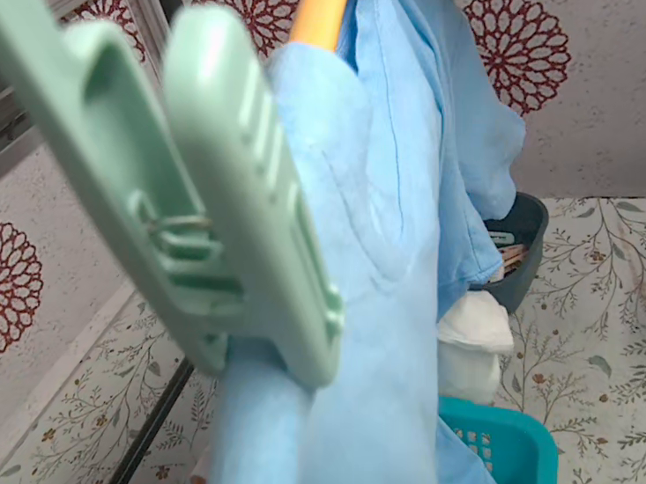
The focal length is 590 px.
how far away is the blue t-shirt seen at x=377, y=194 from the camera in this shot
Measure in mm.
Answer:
158
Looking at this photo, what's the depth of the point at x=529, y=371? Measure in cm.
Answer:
64.7
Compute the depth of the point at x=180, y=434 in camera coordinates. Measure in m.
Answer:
0.685
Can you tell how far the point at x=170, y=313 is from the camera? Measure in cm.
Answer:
7.8
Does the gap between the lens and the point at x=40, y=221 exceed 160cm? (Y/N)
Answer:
N.
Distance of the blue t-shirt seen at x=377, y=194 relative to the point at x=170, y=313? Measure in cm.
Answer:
9.0
